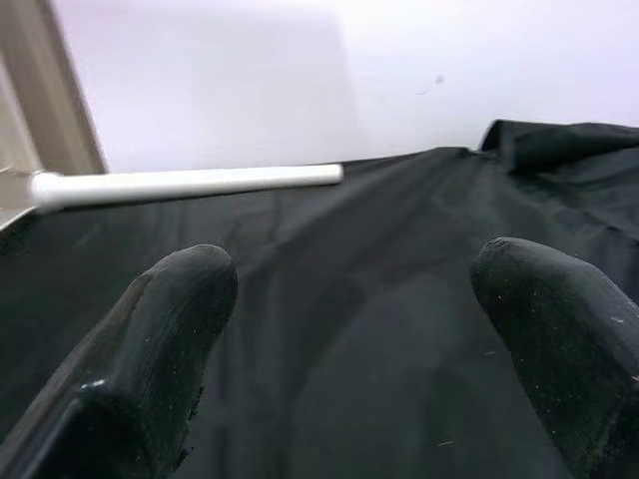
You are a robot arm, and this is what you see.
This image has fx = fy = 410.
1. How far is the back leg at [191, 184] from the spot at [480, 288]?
50.5cm
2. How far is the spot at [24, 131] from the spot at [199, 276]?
50.6cm
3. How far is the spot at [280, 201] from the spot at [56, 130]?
31.7cm
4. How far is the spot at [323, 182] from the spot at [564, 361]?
51.0cm
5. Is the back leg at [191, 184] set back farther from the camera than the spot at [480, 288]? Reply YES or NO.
YES
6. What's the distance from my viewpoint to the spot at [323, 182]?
56.8cm
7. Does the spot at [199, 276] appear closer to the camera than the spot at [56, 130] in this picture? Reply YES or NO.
YES
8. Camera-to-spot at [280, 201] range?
51.8cm
